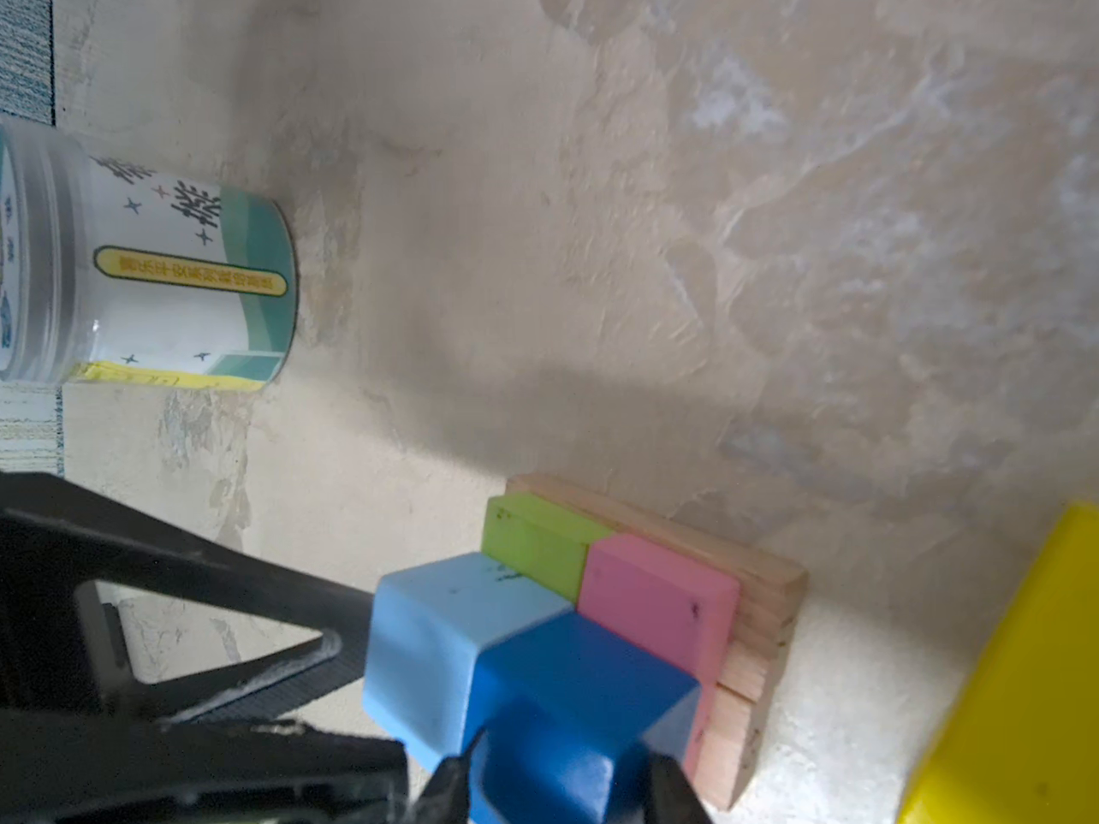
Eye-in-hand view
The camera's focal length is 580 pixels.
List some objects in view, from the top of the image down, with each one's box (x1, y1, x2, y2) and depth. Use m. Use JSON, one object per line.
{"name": "wooden block", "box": [507, 473, 809, 809], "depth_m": 0.113}
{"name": "green block", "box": [481, 494, 615, 605], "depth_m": 0.130}
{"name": "pink block", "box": [579, 534, 740, 776], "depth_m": 0.108}
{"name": "light blue cube", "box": [363, 553, 572, 770], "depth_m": 0.109}

